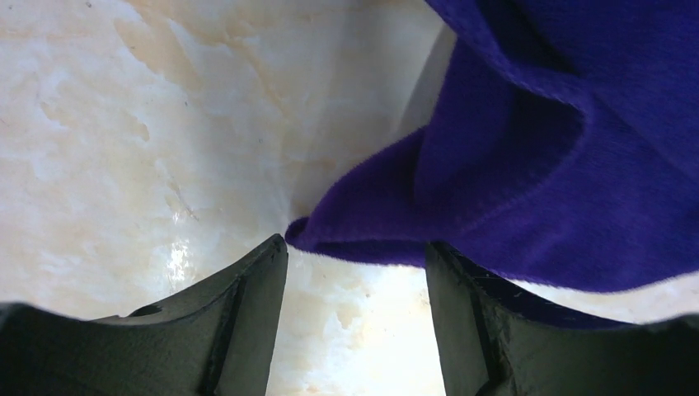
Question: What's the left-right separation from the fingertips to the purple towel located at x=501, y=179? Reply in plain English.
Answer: I need to move sideways to line up with the purple towel located at x=501, y=179, and the move is 4.8 centimeters right.

